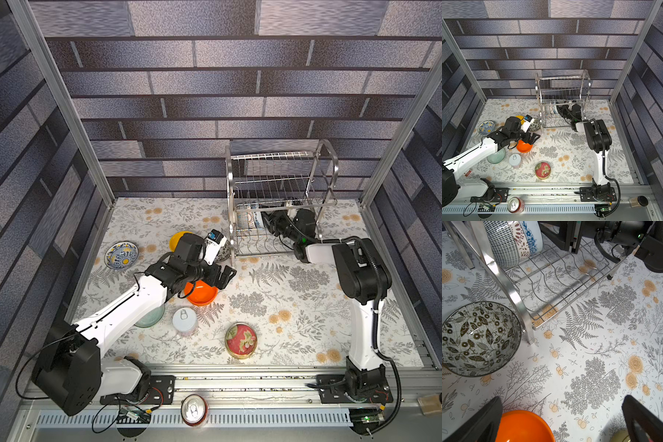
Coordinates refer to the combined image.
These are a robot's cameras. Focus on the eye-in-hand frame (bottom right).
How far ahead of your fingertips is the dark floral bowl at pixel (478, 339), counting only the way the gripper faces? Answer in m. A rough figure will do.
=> about 0.14 metres
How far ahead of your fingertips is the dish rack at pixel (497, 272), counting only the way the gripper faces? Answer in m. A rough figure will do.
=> about 0.10 metres
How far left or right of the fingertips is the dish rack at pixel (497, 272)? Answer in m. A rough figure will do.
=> left 0.08 metres
